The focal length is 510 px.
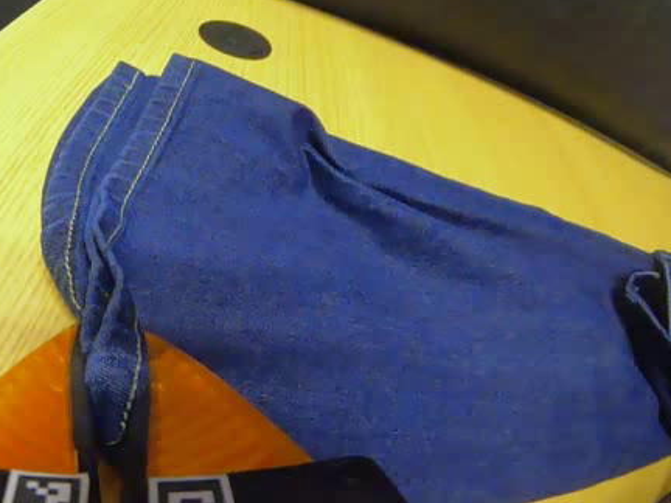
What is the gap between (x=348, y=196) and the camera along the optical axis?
230mm

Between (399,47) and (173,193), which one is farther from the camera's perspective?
(399,47)

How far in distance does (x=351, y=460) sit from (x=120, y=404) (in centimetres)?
5.5

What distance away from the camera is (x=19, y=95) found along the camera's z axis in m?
0.187

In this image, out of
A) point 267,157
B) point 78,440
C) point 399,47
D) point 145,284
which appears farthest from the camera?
point 399,47

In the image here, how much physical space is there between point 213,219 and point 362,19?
0.322 metres

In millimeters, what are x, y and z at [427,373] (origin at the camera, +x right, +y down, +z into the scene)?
(41, 56, 198)

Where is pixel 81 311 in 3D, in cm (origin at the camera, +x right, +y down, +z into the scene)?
(-7.6, 2.4, 14.0)

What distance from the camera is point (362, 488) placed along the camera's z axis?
82mm

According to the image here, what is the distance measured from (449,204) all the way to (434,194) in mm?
10

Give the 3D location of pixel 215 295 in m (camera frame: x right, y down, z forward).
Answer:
(-0.041, 0.018, 0.170)

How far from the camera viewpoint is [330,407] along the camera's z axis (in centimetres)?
16.8

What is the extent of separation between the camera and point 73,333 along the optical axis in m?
0.127

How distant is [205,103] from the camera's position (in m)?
0.225

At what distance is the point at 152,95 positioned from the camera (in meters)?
0.216

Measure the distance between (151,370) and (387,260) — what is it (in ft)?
0.425

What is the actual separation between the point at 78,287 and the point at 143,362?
0.044m

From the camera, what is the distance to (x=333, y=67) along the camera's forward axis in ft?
1.107

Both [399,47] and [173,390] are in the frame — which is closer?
[173,390]

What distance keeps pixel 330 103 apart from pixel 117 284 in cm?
20.8

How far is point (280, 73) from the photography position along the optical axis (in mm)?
300

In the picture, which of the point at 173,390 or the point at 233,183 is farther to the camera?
the point at 233,183

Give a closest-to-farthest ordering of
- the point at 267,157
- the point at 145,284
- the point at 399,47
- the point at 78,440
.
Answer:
the point at 78,440 → the point at 145,284 → the point at 267,157 → the point at 399,47
